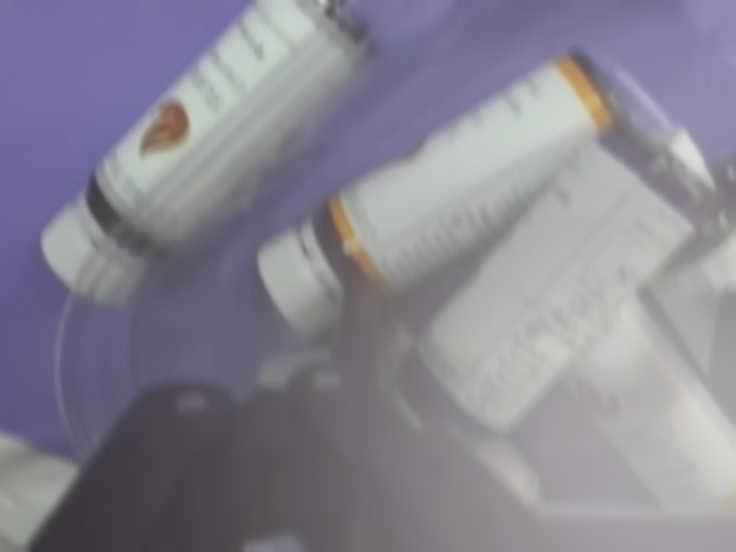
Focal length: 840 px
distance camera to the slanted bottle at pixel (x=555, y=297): 14.4 cm
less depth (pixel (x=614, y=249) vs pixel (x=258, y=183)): Pixel (x=614, y=249)
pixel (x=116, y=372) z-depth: 20.1 cm
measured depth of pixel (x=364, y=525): 10.2 cm
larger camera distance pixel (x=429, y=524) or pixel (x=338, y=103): Pixel (x=338, y=103)
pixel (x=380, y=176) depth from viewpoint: 16.1 cm
